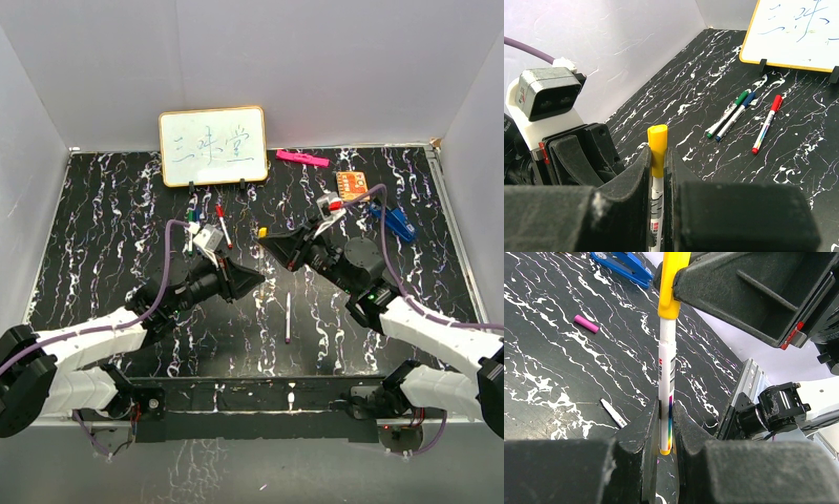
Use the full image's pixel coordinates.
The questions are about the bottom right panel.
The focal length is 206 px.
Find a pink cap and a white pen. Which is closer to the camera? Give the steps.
Pink cap: pixel (586, 323), depth: about 35.7 cm
White pen: pixel (667, 357), depth: about 11.6 cm
Comparison: 11.6 < 35.7
Closer: white pen
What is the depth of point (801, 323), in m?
0.129
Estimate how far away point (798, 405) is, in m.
0.369
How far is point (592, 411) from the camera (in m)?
0.299
